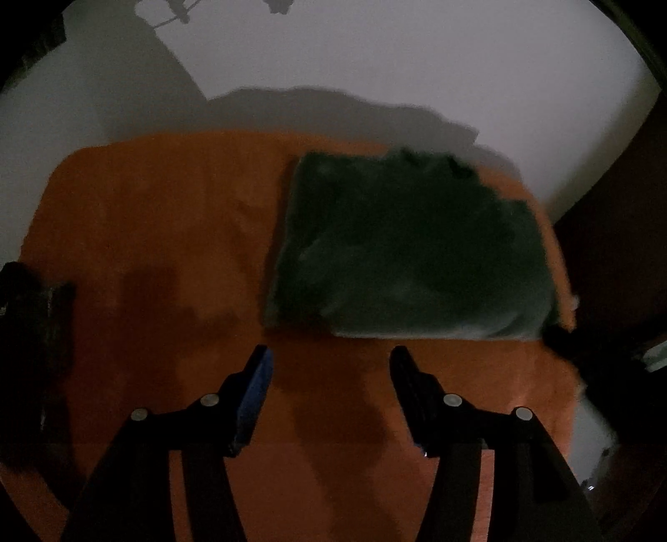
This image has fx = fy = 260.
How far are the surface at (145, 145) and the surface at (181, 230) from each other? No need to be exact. 32 cm.
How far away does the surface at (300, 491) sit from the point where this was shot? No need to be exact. 23 cm.
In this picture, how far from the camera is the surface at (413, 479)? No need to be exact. 26 cm.
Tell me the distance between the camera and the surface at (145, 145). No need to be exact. 41 cm.
